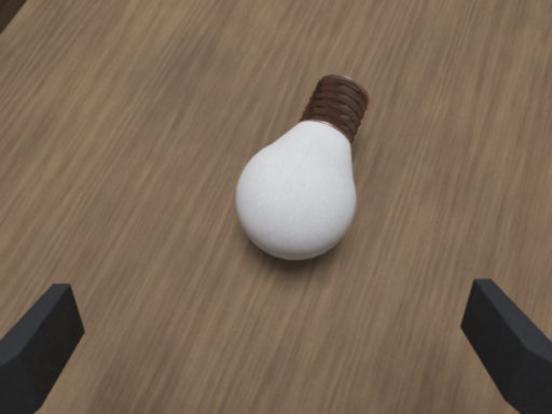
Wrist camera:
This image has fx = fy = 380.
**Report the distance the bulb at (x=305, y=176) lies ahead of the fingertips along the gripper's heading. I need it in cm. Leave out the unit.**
4.5

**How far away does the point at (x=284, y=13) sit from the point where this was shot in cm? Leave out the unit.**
22.0

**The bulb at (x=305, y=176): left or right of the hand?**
right

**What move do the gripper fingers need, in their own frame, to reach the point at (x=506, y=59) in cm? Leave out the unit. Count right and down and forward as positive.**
[12.8, -4.9, 13.9]

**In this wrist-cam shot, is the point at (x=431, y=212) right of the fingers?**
Yep.

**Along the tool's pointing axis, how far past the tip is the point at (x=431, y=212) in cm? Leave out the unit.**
7.9

